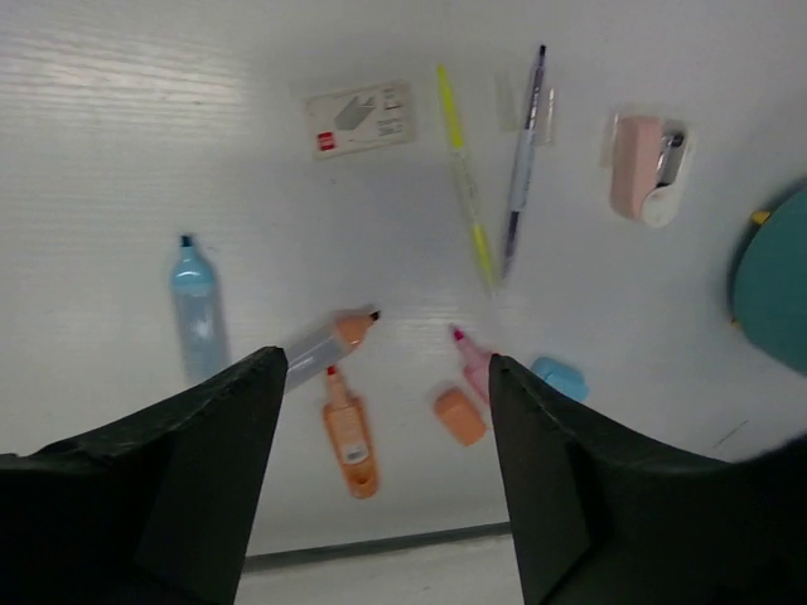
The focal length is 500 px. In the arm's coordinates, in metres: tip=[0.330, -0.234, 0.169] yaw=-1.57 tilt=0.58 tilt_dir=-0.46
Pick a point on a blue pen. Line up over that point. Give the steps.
Blue pen: at (525, 151)
Where the gripper would land: (319, 242)
Error right in the picture ≈ 0.124 m
Error up in the picture ≈ 0.051 m
Picture right, in the arm's axes = (cos(yaw), sin(yaw)) = (cos(-1.57), sin(-1.57)) = (0.001, -1.000)
Picture up, in the arm's axes = (-sin(yaw), cos(yaw)) = (1.000, 0.001)
Move = error right * picture right + error up * picture up = 0.124 * (0.001, -1.000) + 0.051 * (1.000, 0.001) = (0.051, -0.124) m
Target = tip + move = (0.330, -0.234) + (0.051, -0.124) = (0.381, -0.358) m
Distance to move = sqrt(0.051^2 + (-0.124)^2) = 0.134 m
Lined up to begin with (within 0.02 m)? 0.134 >= 0.02, so no
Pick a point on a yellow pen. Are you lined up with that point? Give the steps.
Yellow pen: at (460, 164)
Where the gripper would land: (319, 242)
Error right in the picture ≈ 0.084 m
Error up in the picture ≈ 0.044 m
Picture right, in the arm's axes = (cos(yaw), sin(yaw)) = (cos(-1.57), sin(-1.57)) = (0.001, -1.000)
Picture up, in the arm's axes = (-sin(yaw), cos(yaw)) = (1.000, 0.001)
Move = error right * picture right + error up * picture up = 0.084 * (0.001, -1.000) + 0.044 * (1.000, 0.001) = (0.044, -0.084) m
Target = tip + move = (0.330, -0.234) + (0.044, -0.084) = (0.374, -0.318) m
Distance to move = sqrt(0.044^2 + (-0.084)^2) = 0.095 m
Lined up (within 0.02 m)? 0.095 >= 0.02, so no
